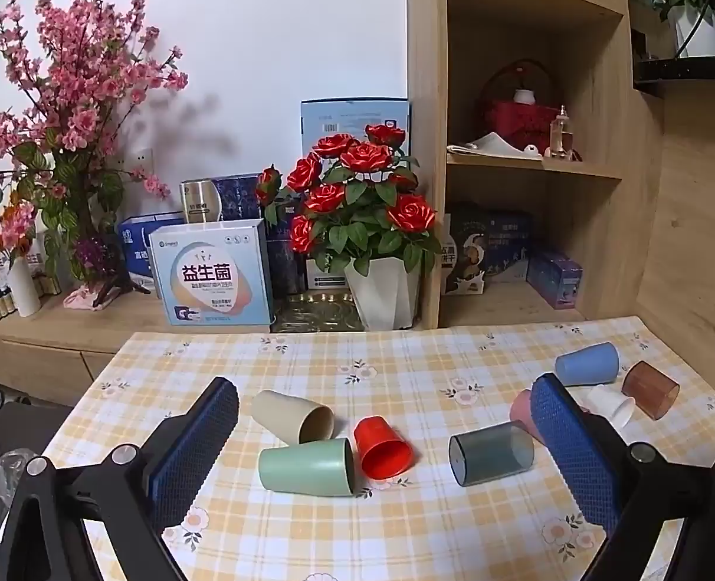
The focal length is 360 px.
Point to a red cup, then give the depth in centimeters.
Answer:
[382,446], 43.8 centimeters

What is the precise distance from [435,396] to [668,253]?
62.6cm

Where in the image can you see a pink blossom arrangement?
[72,118]

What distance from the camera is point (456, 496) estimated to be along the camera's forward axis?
0.380 metres

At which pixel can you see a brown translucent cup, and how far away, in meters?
[650,390], 0.433 meters

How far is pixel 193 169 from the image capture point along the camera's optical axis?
96.2 centimetres

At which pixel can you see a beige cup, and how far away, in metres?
(291, 416), 0.441 metres

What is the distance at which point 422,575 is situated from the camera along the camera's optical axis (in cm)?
28.7

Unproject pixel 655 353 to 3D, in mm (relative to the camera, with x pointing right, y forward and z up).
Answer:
(638, 583, -146)

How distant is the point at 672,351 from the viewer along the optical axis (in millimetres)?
575

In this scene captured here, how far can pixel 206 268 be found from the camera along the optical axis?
2.541 ft

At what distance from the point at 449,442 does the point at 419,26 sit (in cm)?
80.8

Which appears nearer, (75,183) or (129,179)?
(75,183)

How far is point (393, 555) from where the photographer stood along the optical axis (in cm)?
31.4

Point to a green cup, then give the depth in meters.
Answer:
(307, 467), 0.373 meters

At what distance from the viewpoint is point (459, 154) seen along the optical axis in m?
0.581

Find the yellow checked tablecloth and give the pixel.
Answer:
[385, 542]

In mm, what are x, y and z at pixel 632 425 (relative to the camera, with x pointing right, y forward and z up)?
(431, 426, -223)

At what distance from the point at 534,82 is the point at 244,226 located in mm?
821

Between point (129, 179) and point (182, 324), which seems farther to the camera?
point (129, 179)

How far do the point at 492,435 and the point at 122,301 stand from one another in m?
1.069

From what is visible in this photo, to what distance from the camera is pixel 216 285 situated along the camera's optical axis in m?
0.792

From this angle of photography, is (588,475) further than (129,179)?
No
